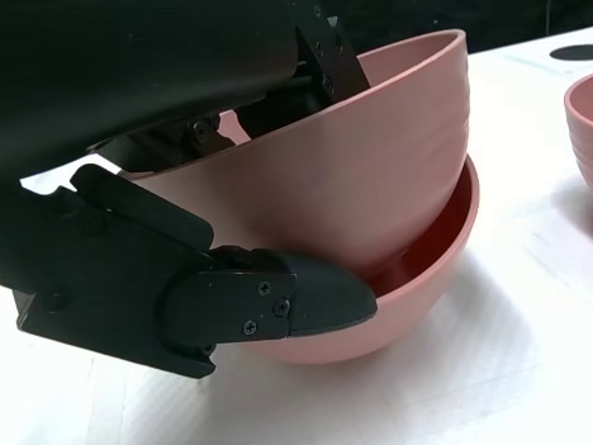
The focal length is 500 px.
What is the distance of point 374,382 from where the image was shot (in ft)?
0.59

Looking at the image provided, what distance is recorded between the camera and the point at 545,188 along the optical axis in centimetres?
27.6

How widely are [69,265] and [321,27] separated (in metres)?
0.07

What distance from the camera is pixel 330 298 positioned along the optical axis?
126mm

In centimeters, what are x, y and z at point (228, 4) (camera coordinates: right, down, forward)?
(-1.0, -3.1, 7.2)

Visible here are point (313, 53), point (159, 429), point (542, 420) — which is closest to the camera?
point (313, 53)

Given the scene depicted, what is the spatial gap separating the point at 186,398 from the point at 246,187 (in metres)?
0.11

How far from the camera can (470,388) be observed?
17.0 centimetres

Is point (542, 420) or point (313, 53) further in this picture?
point (542, 420)

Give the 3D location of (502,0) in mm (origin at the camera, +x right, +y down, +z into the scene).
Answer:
(333, -360, 792)

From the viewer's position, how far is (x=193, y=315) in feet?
0.33

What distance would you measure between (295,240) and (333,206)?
0.043 ft

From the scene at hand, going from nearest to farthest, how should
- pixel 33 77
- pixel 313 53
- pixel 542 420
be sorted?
1. pixel 33 77
2. pixel 313 53
3. pixel 542 420

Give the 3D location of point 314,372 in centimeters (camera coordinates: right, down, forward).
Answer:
(0.7, 5.6, 18.9)

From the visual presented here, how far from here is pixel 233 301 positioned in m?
0.11

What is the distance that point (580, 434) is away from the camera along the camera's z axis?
0.15 metres

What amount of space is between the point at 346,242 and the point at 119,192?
0.06 metres

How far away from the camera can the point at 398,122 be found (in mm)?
117

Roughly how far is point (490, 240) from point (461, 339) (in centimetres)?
7.1

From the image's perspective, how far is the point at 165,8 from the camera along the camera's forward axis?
6.3cm

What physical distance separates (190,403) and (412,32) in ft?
2.45

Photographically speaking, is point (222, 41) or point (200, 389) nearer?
point (222, 41)

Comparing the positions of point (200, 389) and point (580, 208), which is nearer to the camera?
point (200, 389)
